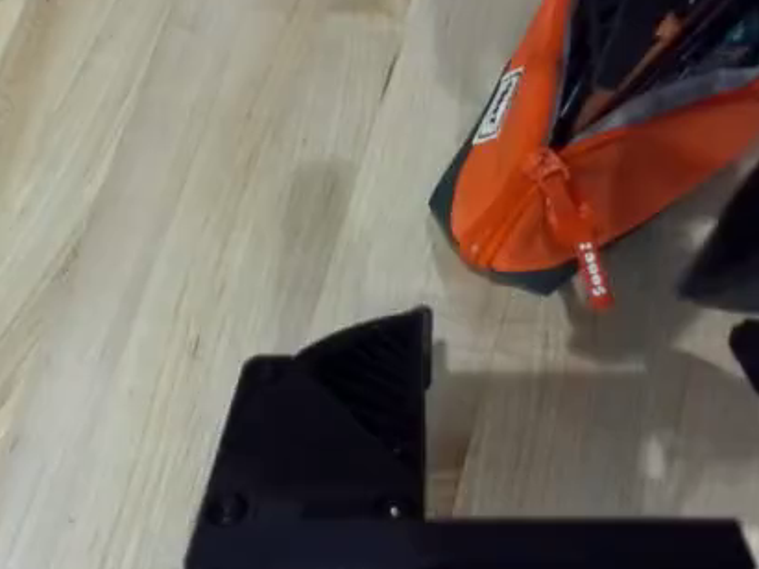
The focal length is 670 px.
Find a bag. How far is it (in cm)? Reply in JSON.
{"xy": [554, 183], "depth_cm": 25.7}
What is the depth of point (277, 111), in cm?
36.7
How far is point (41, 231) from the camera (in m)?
0.36
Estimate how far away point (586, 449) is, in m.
0.31
